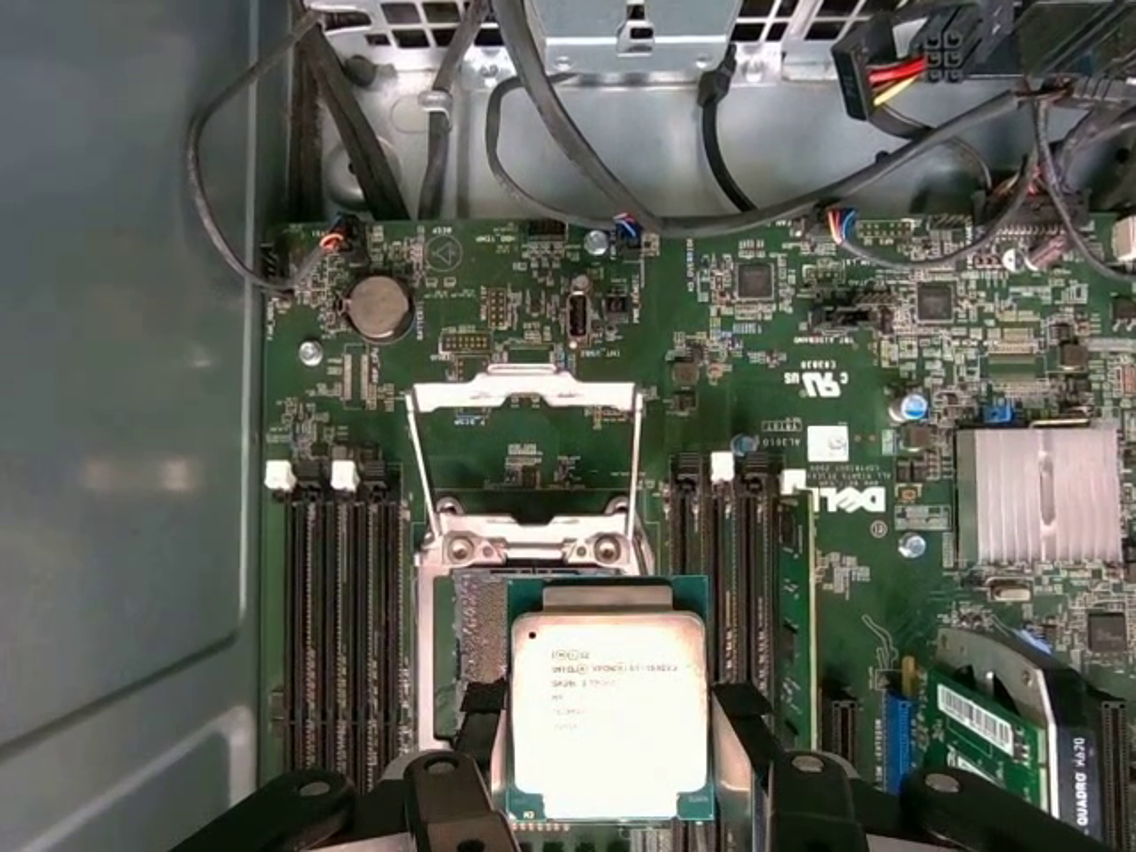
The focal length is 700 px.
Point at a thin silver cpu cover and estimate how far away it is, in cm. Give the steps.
Location: (609, 684)
Edges: (608, 614), (611, 818)
Size in pixels = √((611 - 608)² + (818 - 614)²) = 204 px
Real size ≈ 3.9 cm
Depth = focal length · real size / size in pixels = 700 · 3.9 / 204 = 13.4 cm
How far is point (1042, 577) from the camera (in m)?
0.222
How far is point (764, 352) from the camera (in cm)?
22.8
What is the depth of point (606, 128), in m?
0.247
